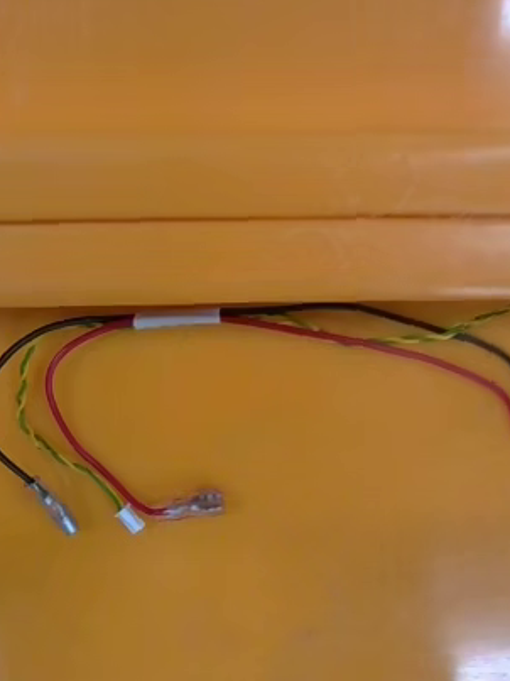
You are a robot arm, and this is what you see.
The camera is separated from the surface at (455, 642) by 21.7 centimeters.
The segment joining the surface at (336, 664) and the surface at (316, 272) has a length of 15.0 centimeters.
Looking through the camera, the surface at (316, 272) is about 12.5 centimeters away.
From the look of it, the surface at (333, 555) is 20.7 centimeters from the camera.
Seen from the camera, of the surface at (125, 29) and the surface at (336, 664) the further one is the surface at (336, 664).
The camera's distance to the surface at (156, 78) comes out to 17.5 centimeters.
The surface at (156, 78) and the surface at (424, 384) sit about 11.3 centimeters from each other.
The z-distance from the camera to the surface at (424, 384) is 20.0 centimeters.
